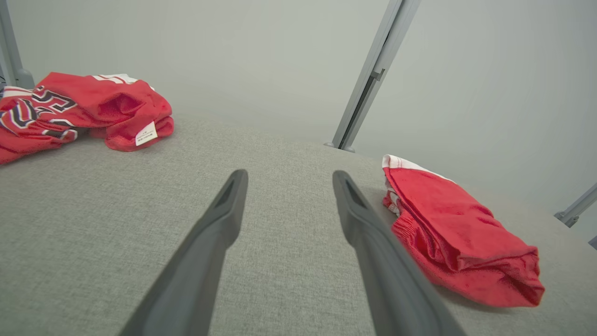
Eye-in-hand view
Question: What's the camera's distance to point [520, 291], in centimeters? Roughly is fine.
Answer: ~21 centimeters

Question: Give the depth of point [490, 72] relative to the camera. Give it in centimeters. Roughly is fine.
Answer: ~63 centimeters

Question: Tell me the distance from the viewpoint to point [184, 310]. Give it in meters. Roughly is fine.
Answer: ~0.05 meters

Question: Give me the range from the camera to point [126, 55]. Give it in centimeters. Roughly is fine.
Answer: ~62 centimeters

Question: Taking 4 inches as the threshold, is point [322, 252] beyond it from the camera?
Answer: yes

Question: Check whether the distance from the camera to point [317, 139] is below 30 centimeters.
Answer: no

